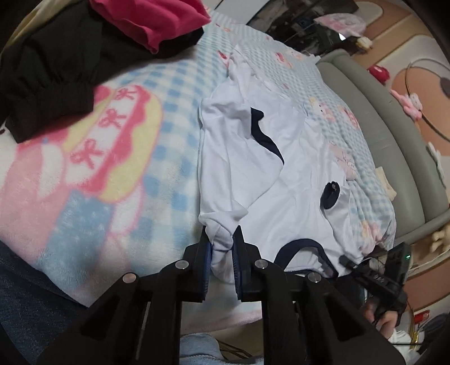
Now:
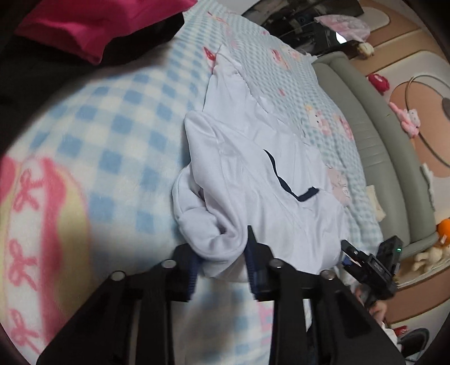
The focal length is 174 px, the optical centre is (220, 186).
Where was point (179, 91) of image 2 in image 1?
[206, 73]
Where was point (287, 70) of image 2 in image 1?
[290, 69]
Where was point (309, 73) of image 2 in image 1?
[313, 72]
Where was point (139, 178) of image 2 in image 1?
[190, 103]
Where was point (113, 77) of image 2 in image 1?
[166, 63]
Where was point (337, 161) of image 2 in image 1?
[342, 143]
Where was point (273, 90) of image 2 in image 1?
[277, 84]
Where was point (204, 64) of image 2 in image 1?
[220, 61]
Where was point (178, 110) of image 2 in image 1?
[207, 82]
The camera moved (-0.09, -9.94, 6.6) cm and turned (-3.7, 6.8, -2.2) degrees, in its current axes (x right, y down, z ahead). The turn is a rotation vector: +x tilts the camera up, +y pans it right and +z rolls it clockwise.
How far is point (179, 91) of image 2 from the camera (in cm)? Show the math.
Match in image 1: (206, 73)
Lens distortion: too large to triangulate
Depth ≈ 14.5 cm
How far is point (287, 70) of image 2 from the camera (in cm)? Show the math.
Match in image 1: (290, 69)
Lens distortion: too large to triangulate
Depth ≈ 58.8 cm
